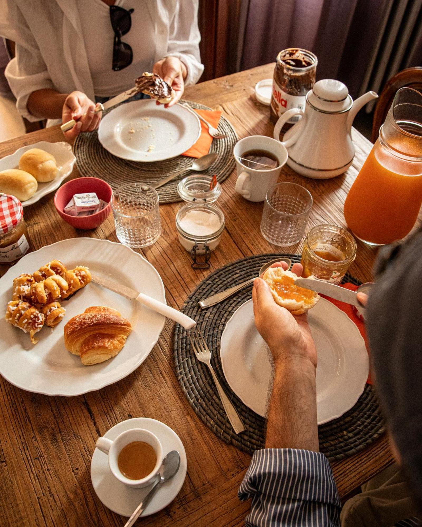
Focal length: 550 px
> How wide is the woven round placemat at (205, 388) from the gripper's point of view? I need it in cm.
34.5 cm.
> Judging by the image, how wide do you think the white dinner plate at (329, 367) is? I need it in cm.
23.8 cm.
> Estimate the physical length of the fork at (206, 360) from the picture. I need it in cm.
18.3 cm.
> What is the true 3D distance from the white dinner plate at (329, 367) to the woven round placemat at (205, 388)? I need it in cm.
20.1 cm.
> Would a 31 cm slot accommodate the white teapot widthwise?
Yes.
